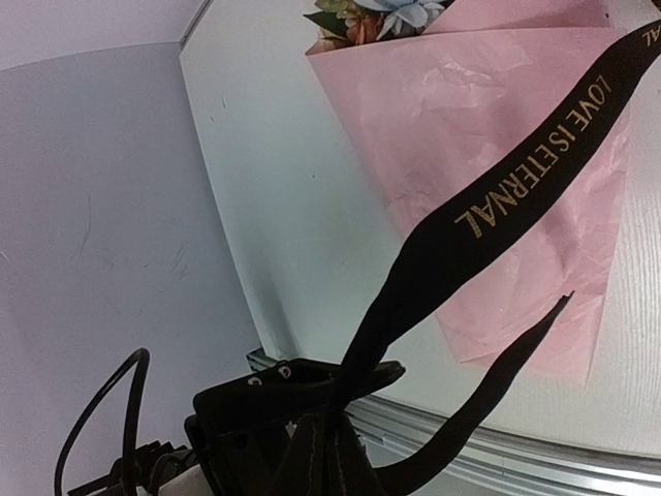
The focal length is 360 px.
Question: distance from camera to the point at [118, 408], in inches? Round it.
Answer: Approx. 22 inches

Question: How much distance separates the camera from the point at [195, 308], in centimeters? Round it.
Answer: Approx. 71 centimeters

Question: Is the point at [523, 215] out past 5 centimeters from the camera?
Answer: Yes

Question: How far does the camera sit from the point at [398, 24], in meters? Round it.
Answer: Approx. 0.21 meters

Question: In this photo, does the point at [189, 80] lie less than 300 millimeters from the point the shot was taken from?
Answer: No

